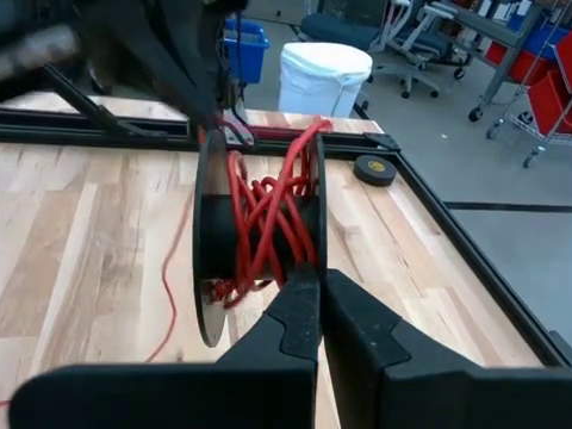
Query: How far is the reel @ (x=257, y=238) from me, looking through this camera?
Result: 12 centimeters
Query: How much distance separates the camera from the surface at (x=435, y=161)?
Result: 257 centimeters
Query: Quick one: depth of the surface at (x=476, y=256)?
Result: 56 centimeters
Query: Tell me the distance from the camera to the surface at (x=60, y=336).
Result: 36 centimeters
Query: Would you say the surface at (x=431, y=178) or the surface at (x=521, y=22) is farther from the camera?
Result: The surface at (x=521, y=22)
Query: Camera-to-surface at (x=563, y=88) range?
Result: 266 centimeters
